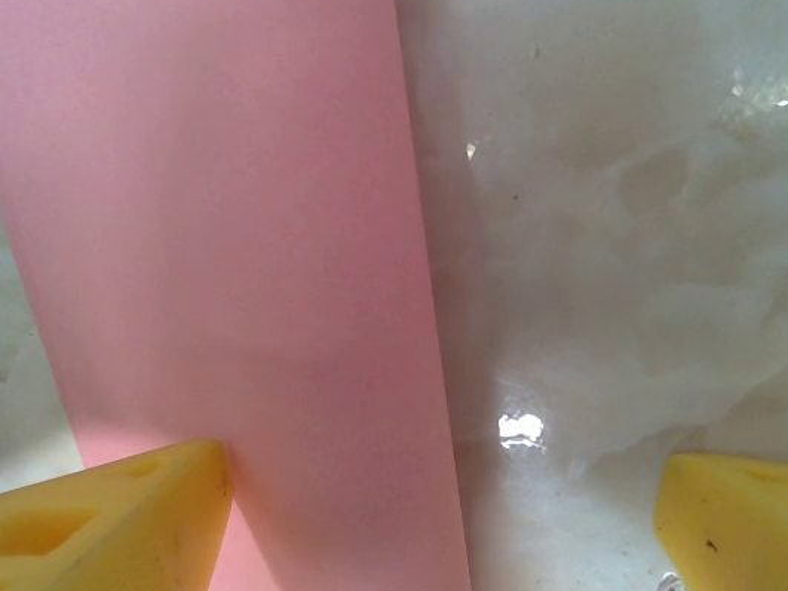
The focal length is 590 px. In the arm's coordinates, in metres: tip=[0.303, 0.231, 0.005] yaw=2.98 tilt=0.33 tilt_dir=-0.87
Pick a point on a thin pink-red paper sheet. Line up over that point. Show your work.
Thin pink-red paper sheet: at (192, 115)
Going straight down, the gripper lands at: (455, 467)
Error right in the picture ≈ -0.037 m
Error up in the picture ≈ 0.055 m
Picture right, in the arm's axes = (cos(yaw), sin(yaw)) = (cos(2.98), sin(2.98)) = (-0.987, 0.161)
Picture up, in the arm's axes = (-sin(yaw), cos(yaw)) = (-0.161, -0.987)
Move = error right * picture right + error up * picture up = -0.037 * (-0.987, 0.161) + 0.055 * (-0.161, -0.987) = (0.028, -0.060) m
New position = tip + move = (0.303, 0.231) + (0.028, -0.060) = (0.331, 0.171) m
Length of the move = sqrt(0.028^2 + (-0.060)^2) = 0.066 m
Already lined up (within 0.02 m)? 0.066 >= 0.02, so no
